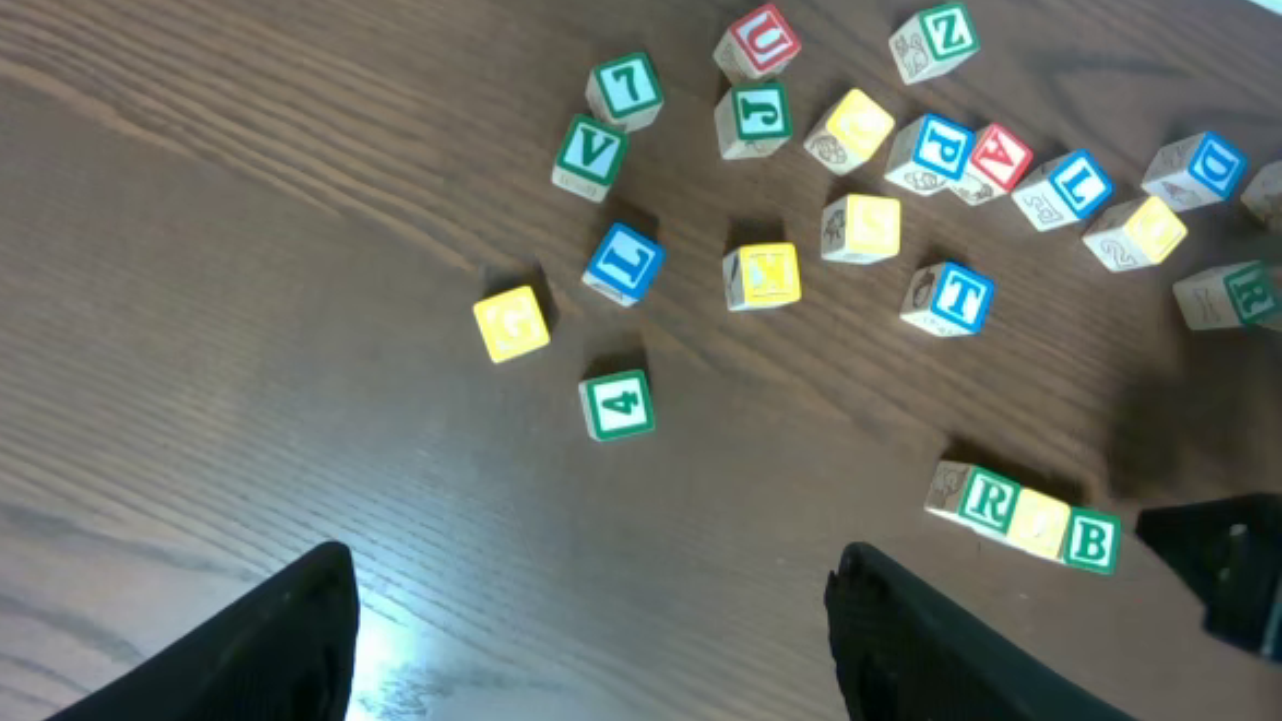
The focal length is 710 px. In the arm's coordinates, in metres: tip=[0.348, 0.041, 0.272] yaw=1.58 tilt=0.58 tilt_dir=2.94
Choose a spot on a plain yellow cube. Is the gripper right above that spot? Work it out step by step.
Plain yellow cube: pixel (763, 278)
Where the gripper would land: (511, 453)
Gap right in the picture ≈ 0.125 m
Gap up in the picture ≈ 0.091 m
Picture right, in the arm's axes = (cos(yaw), sin(yaw)) = (cos(1.58), sin(1.58)) = (-0.009, 1.000)
Picture up, in the arm's axes = (-sin(yaw), cos(yaw)) = (-1.000, -0.009)
Move = gap right * picture right + gap up * picture up = 0.125 * (-0.009, 1.000) + 0.091 * (-1.000, -0.009) = (-0.092, 0.124) m
New position = tip + move = (0.348, 0.041) + (-0.092, 0.124) = (0.256, 0.165) m
Length of the move = sqrt((-0.092)^2 + 0.124^2) = 0.154 m
Lined up (within 0.02 m)? 0.154 >= 0.02, so no
